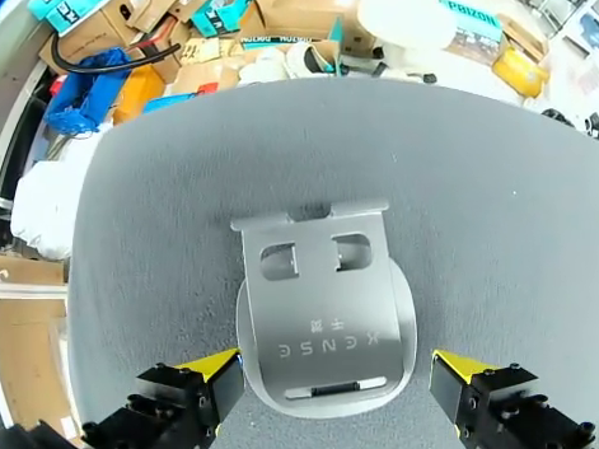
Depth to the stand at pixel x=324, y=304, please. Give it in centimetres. The camera is 10.3 centimetres from the stand at pixel x=324, y=304.
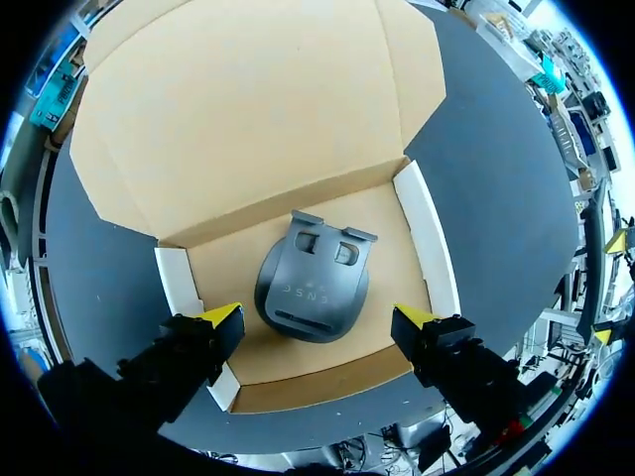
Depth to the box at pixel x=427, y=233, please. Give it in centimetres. The camera is 13.3 centimetres from the box at pixel x=427, y=233.
